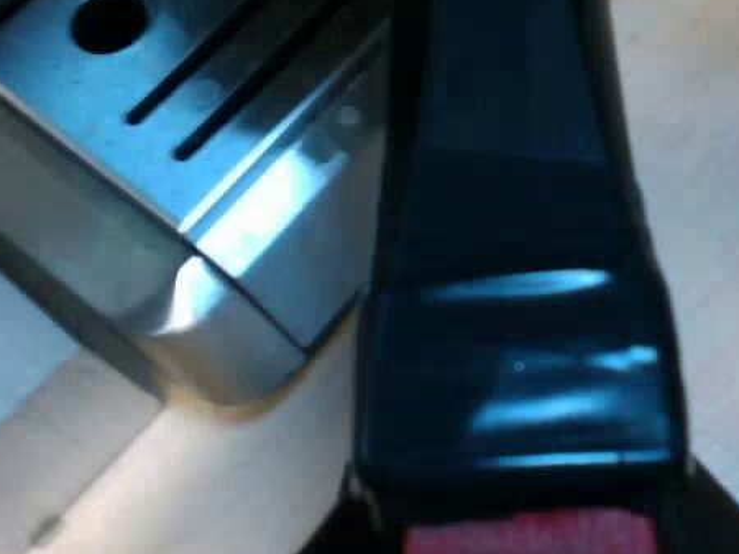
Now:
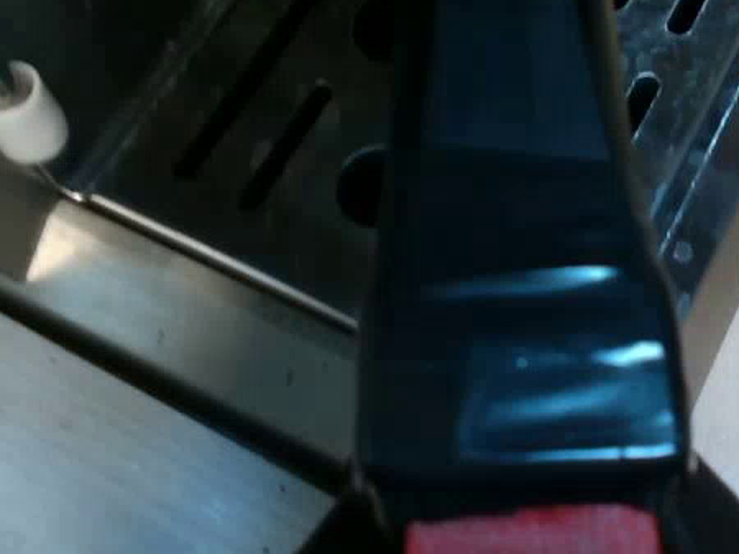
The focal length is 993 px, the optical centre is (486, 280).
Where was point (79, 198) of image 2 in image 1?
out of view
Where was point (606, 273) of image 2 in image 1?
moved
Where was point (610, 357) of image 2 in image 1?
moved
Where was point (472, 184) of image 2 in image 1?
moved
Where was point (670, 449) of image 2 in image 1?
on the gripper
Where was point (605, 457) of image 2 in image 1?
moved
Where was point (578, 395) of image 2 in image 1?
moved
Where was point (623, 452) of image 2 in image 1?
moved
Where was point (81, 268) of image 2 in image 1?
out of view
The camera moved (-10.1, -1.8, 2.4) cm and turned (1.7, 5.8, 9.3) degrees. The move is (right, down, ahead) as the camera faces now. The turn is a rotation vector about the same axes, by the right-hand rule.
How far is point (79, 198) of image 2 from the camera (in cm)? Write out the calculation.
Same point in image 1: out of view, so can't triangulate
Estimated depth ≈ 21.1 cm
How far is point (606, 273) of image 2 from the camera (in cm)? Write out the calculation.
Same point in image 1: it moved, so can't triangulate
Estimated depth ≈ 7.7 cm
